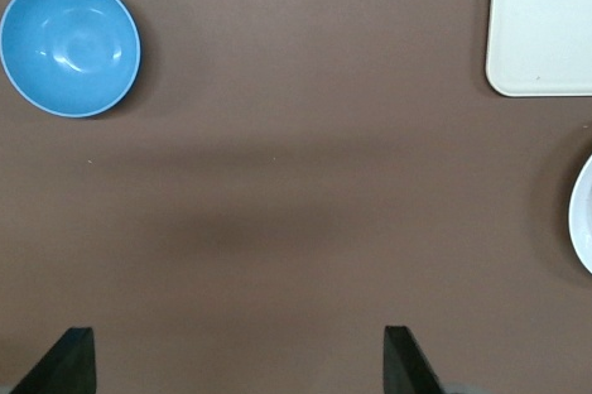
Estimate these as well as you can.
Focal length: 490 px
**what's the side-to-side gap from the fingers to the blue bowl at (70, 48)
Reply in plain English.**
Roughly 201 mm to the left for the blue bowl.

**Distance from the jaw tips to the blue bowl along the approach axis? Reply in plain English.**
About 357 mm, forward only.

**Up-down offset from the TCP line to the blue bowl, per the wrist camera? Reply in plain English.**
Roughly 139 mm up.

